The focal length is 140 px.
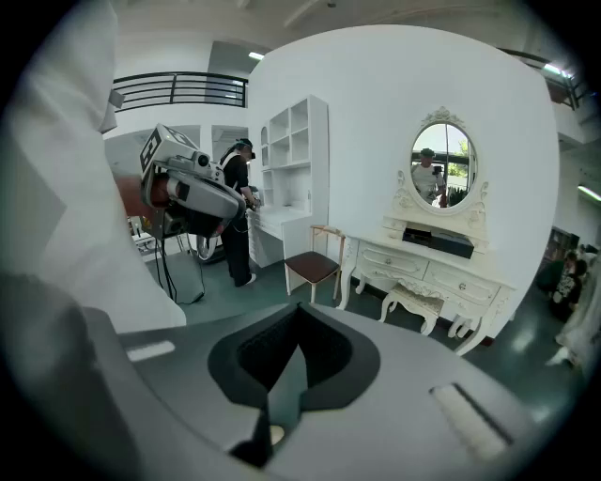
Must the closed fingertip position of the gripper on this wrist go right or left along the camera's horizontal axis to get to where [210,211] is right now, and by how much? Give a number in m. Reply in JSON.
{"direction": "left", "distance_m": 0.084}

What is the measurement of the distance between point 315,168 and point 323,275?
102.1 centimetres

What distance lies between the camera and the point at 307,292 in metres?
1.590

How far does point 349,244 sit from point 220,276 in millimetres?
1834

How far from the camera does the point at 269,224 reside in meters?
1.464

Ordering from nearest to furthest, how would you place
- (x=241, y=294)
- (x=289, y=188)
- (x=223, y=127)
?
(x=241, y=294)
(x=289, y=188)
(x=223, y=127)

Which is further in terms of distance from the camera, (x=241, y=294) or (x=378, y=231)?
(x=241, y=294)

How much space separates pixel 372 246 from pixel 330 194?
3.028 ft

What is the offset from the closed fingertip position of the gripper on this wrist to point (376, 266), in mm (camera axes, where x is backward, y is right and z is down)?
(-749, 504, 135)

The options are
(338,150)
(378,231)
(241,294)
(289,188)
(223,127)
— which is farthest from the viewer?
(223,127)

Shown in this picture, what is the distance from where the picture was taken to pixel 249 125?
248.5cm

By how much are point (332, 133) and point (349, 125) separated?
0.695 feet

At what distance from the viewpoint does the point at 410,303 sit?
78.5 centimetres

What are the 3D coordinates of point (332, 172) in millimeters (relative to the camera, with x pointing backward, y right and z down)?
(-1451, 357, -715)

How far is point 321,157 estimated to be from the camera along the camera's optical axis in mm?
1344

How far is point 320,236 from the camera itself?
1.522 metres

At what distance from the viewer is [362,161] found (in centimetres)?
116.9

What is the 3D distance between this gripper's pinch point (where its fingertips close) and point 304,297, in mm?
1547

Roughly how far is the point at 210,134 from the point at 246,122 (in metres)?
0.847

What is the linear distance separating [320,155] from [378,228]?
0.927 metres

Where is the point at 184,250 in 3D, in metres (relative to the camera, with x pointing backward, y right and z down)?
(-2.544, -2.484, 0.273)

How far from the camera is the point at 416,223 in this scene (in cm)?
86.5

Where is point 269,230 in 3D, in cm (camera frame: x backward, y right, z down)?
(-150.4, -33.7, -7.6)

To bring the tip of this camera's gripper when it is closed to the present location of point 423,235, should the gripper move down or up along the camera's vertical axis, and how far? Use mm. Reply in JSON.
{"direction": "up", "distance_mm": 68}

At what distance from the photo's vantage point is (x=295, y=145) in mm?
1437

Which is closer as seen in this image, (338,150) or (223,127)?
(338,150)
